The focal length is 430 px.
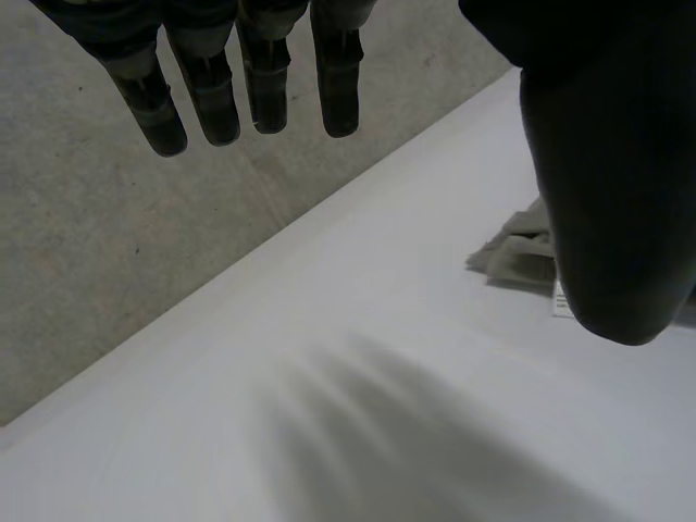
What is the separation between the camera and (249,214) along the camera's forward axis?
68.9cm

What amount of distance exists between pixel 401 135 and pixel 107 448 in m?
0.657

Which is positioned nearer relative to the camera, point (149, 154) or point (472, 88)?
point (149, 154)

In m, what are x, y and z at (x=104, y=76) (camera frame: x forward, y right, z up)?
(0.580, -0.335, 0.258)

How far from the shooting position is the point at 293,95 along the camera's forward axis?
69.6 centimetres

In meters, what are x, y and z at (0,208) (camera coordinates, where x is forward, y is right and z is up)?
(0.551, -0.454, 0.074)

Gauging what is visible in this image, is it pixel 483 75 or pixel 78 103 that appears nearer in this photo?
pixel 78 103

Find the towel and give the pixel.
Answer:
(522,250)

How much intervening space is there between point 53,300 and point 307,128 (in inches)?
17.97

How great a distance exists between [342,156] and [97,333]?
1.558ft

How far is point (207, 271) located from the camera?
2.201 feet

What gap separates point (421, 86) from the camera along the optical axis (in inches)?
31.27

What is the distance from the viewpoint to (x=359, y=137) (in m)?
0.755

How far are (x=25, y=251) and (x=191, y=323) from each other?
0.776 ft

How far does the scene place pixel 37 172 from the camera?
56.2 cm

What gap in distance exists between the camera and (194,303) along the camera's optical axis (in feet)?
2.187

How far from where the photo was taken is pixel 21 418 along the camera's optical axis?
0.589 m

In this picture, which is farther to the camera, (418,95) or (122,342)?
(418,95)
